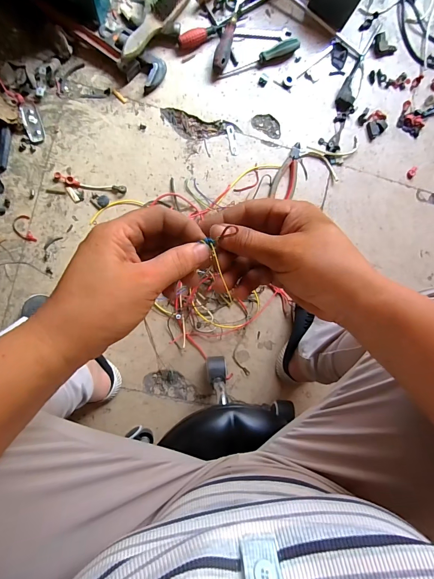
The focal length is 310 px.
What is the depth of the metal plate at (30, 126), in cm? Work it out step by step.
Edges: (25, 102), (39, 144)
True size across the view ≈ 8.8 cm
Size in pixels = √((39 - 25)² + (144 - 102)²) = 44 px
Depth = focal length × true size / size in pixels = 310 × 8.8 / 44 = 62.0 cm
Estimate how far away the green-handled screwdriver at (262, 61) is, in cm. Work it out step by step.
Edges: (222, 78), (295, 37)
True size across the view ≈ 18.4 cm
Size in pixels = √((295 - 222)² + (78 - 37)²) = 84 px
Depth = focal length × true size / size in pixels = 310 × 18.4 / 84 = 67.9 cm
